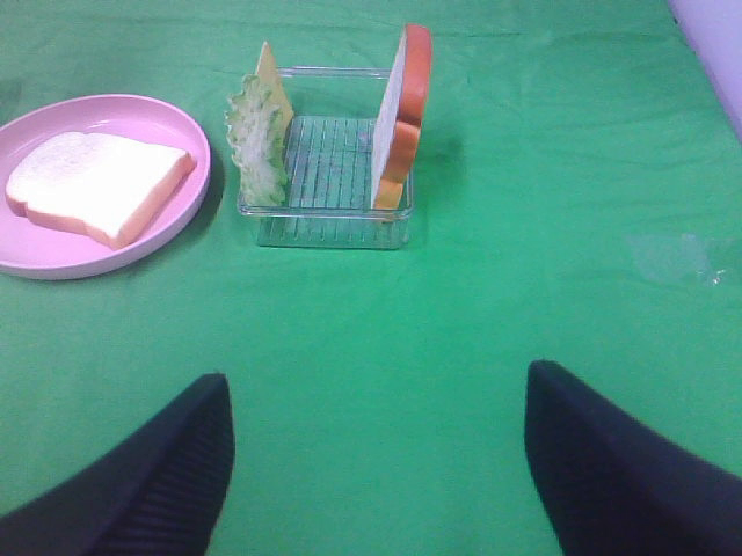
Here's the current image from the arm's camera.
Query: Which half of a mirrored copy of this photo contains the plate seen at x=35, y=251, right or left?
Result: right
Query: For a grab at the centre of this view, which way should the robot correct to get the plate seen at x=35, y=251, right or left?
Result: left
